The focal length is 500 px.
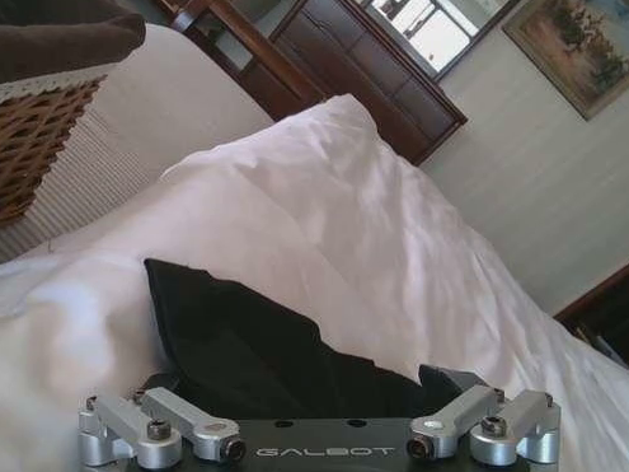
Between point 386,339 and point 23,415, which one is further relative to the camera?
point 386,339

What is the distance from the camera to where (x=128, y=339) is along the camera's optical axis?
185 millimetres

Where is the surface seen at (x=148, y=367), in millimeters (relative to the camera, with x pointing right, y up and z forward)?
(-63, -50, 184)

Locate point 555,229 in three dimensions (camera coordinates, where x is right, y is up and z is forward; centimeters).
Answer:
(163.6, 3.8, 351.6)

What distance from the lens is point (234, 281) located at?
242 millimetres

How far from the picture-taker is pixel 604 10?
309.3 centimetres

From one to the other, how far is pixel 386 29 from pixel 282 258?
3.22m

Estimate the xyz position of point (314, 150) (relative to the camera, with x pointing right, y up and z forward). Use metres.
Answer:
(-0.001, 0.114, 0.684)

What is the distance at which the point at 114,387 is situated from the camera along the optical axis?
0.17 m

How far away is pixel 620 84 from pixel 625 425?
8.891 ft

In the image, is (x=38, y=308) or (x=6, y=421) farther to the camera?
(x=38, y=308)

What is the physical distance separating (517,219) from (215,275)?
3579mm

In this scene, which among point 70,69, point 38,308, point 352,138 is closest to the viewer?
point 38,308

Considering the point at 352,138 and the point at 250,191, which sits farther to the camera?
the point at 352,138

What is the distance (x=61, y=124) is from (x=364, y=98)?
8.833 ft

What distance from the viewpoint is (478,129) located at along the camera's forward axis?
3388 mm

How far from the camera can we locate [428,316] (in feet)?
1.95

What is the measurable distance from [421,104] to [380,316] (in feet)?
8.59

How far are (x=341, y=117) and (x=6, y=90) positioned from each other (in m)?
0.90

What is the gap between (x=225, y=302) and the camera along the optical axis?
0.763 feet

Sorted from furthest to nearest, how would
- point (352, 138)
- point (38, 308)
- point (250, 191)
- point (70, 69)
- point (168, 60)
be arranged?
point (168, 60), point (352, 138), point (250, 191), point (70, 69), point (38, 308)

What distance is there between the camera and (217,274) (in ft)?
0.84

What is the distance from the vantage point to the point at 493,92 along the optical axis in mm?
3309
